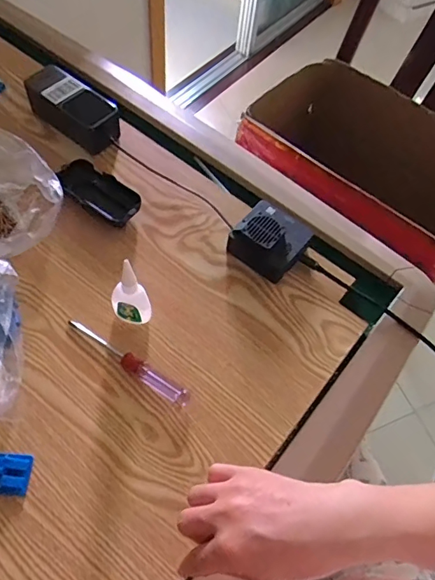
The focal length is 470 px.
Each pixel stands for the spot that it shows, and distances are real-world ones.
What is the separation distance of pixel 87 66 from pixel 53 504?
64.3 cm

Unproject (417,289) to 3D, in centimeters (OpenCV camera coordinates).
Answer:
(23.8, -0.1, 56.7)

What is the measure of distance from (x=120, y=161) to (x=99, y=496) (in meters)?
0.411

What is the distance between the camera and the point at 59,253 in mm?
552

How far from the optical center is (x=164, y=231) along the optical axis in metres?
0.584

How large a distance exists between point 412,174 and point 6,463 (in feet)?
2.756

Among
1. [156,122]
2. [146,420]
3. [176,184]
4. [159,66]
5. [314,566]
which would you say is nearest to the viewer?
[314,566]

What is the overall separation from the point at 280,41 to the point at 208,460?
220.4 cm

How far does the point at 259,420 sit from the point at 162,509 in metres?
0.124

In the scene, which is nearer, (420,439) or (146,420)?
(146,420)

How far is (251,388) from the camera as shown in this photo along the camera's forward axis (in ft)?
1.611

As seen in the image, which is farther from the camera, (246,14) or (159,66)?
(246,14)

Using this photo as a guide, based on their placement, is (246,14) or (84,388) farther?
(246,14)

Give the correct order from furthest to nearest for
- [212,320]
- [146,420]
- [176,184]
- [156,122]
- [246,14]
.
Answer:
[246,14] → [156,122] → [176,184] → [212,320] → [146,420]

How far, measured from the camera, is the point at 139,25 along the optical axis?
1.332 m

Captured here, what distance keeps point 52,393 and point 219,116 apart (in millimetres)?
1897

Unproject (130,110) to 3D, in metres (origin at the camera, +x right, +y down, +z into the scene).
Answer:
(-0.131, -0.270, 0.703)

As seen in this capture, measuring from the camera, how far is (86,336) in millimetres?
500

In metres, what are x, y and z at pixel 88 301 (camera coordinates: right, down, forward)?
(-0.144, 0.013, 0.524)

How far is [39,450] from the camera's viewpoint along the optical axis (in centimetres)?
44.3

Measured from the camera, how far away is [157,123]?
0.680 meters

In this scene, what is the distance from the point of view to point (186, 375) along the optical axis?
0.492m

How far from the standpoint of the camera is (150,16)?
1334mm
